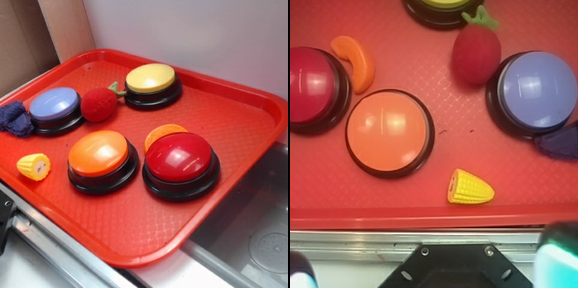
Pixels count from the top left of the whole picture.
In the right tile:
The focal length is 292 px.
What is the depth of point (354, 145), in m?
0.261
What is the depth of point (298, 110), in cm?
26.3
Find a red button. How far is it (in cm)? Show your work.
Position in the image: (301, 83)
Opposite edges: (301, 132), (310, 48)
Span in the image = √((310 − 301)² + (132 − 48)²) = 84 px
True span ≈ 8.0 cm
Distance from the camera = focal length × true span / span in the image = 292 × 8.0 / 84 = 27.8 cm
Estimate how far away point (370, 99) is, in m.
0.259
